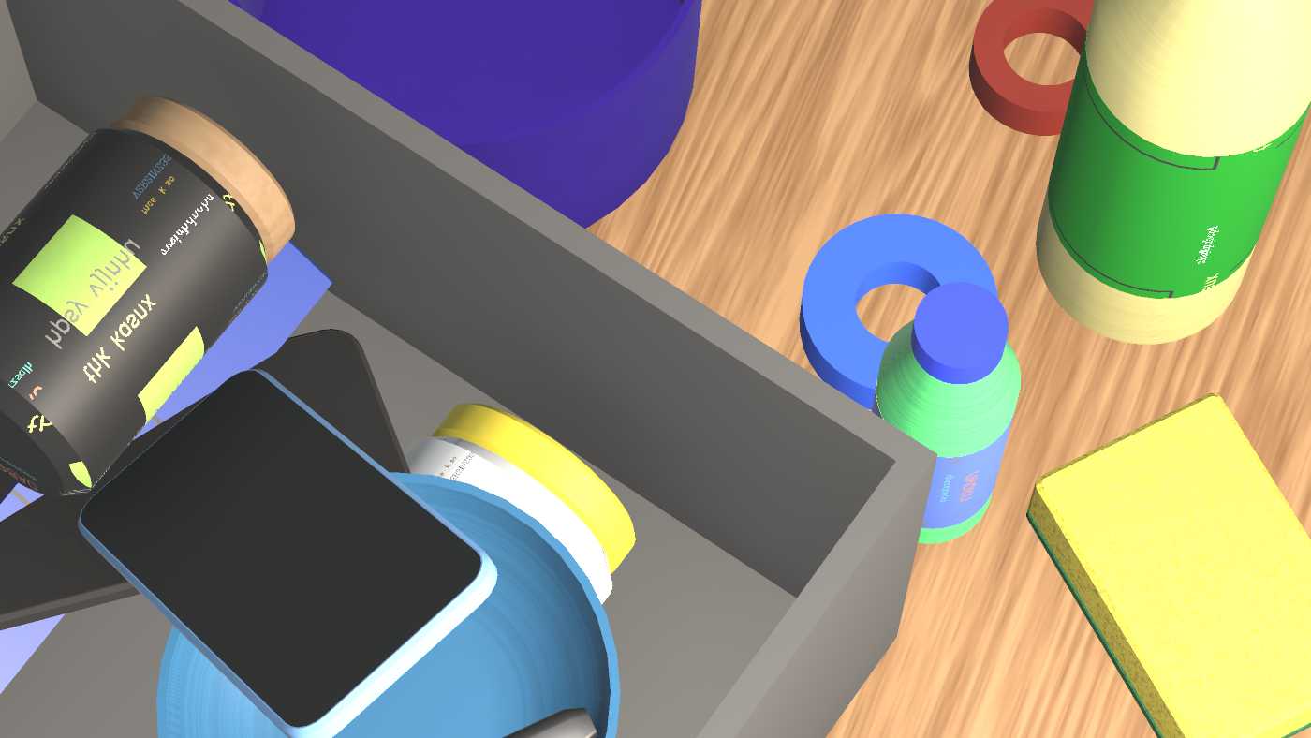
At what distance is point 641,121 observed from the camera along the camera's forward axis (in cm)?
126.2

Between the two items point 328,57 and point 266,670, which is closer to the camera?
point 266,670

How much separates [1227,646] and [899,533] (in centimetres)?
15.9

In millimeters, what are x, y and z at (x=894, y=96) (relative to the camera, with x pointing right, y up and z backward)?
(88, 100, -1330)

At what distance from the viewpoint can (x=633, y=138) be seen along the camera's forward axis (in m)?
1.268

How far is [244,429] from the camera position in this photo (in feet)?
3.739

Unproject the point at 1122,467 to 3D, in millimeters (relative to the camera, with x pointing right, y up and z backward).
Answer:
(160, -34, -1239)

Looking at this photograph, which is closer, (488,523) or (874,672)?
(488,523)

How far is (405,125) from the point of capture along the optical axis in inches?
44.62

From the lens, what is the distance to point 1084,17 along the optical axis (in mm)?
1323

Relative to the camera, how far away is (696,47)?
1297 millimetres

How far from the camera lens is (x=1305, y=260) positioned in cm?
130.6

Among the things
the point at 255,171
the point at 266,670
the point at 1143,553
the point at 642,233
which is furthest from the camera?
the point at 642,233

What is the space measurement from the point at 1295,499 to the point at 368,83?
36.7 centimetres

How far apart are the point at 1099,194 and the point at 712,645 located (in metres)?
0.203

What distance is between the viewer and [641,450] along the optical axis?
1225mm

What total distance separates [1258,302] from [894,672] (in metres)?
0.194
